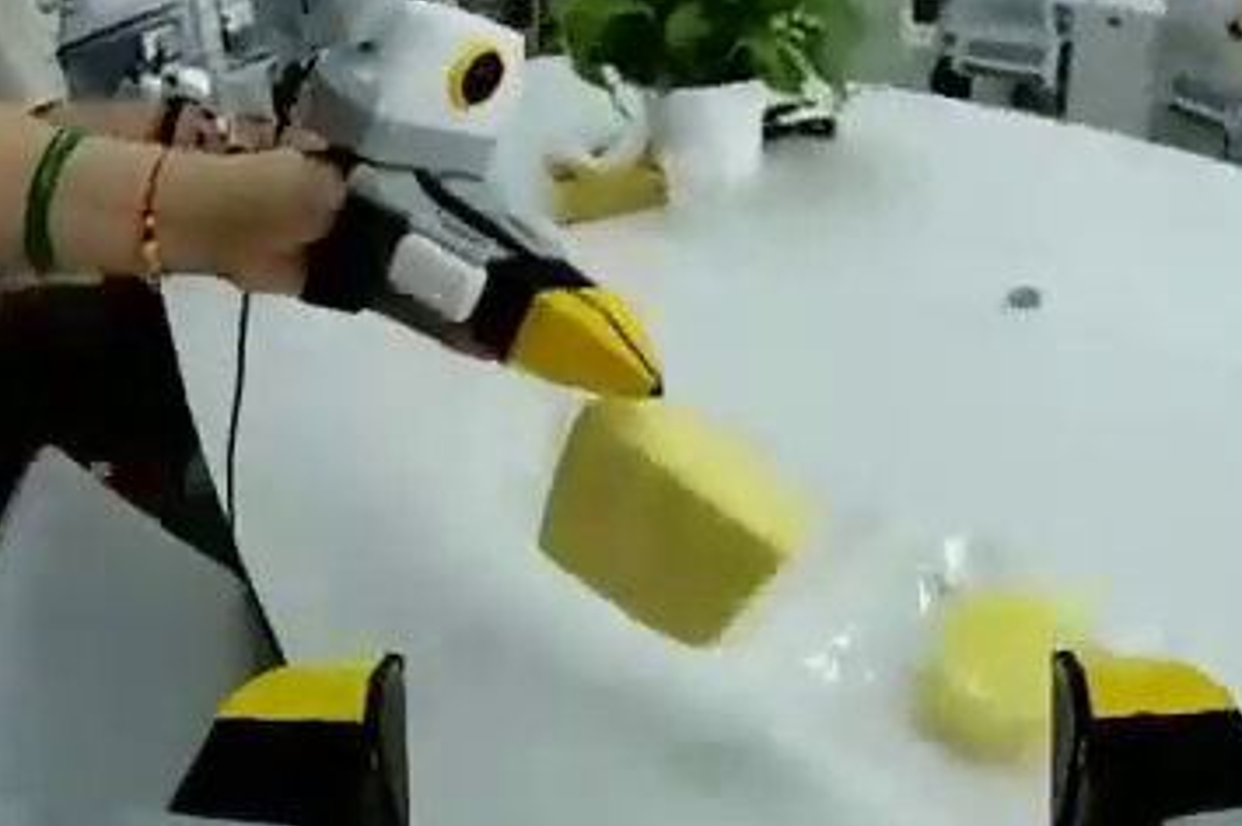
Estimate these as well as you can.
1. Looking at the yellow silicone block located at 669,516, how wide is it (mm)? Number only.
81
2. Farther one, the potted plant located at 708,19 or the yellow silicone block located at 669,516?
potted plant
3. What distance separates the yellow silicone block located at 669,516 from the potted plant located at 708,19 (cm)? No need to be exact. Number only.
68
